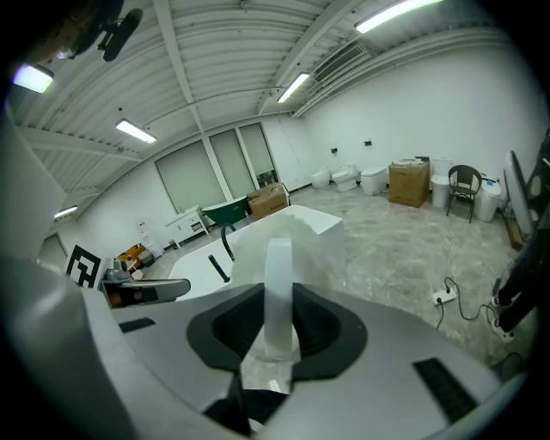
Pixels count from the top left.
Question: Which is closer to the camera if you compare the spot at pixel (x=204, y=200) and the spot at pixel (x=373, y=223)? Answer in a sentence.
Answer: The closer one is the spot at pixel (x=373, y=223).

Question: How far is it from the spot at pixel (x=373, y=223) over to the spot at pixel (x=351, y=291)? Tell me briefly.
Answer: About 1.13 m apart.

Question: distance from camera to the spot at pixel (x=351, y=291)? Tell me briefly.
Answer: Roughly 0.92 m from the viewpoint.

